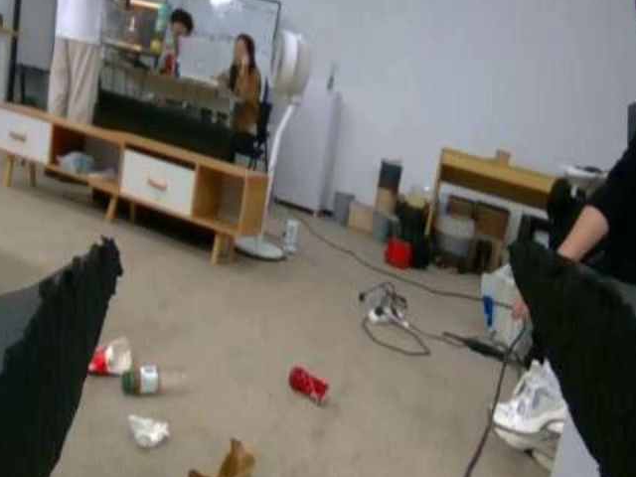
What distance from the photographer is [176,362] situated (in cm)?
146.8

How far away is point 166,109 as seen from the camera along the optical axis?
2.891 m

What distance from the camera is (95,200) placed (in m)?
3.089

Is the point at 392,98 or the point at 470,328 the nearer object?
the point at 470,328

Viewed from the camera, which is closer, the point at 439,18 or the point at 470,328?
the point at 470,328

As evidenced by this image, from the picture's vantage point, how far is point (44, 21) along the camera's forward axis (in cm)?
471.3

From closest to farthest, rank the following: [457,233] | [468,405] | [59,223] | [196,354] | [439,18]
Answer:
[196,354] < [468,405] < [59,223] < [457,233] < [439,18]

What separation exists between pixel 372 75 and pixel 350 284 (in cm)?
299.0

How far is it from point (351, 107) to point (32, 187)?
346.7 centimetres

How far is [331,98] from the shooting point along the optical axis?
5.379 m

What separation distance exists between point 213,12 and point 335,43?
1464 millimetres

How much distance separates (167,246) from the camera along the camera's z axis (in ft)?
8.482

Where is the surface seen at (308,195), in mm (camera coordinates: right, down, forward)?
(-121, -363, 5434)

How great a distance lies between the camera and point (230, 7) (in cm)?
560.6

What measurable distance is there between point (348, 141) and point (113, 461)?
4779 mm

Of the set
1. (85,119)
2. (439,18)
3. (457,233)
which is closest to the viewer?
(85,119)

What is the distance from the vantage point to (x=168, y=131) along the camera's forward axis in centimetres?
289.4

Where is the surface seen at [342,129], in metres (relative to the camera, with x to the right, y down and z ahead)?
(0.259, -0.926, 5.566)

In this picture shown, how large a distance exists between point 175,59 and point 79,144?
4.561 ft

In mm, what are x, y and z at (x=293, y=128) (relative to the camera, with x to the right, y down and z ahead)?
(-283, -908, 5361)

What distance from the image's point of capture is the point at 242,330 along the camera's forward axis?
1.850 m

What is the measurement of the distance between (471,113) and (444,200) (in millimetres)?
985

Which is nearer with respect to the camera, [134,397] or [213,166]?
[134,397]
